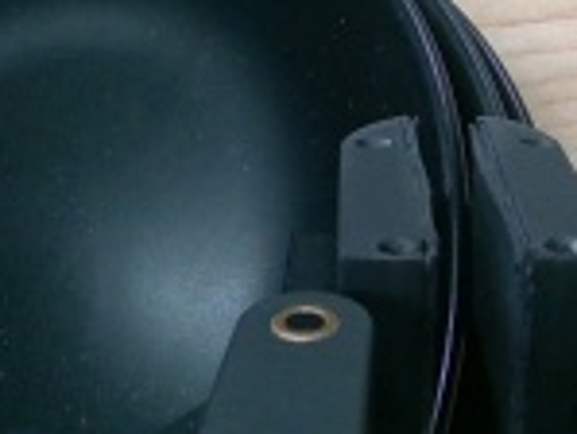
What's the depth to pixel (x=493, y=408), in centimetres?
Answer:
The depth is 8.6 centimetres.
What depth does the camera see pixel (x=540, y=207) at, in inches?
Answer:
Approximately 3.1 inches.
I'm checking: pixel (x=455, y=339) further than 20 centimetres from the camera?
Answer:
No
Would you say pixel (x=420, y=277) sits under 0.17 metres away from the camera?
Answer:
Yes
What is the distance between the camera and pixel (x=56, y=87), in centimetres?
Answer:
It's about 20.0 centimetres away.
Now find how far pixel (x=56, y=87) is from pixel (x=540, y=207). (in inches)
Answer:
approx 5.8 inches
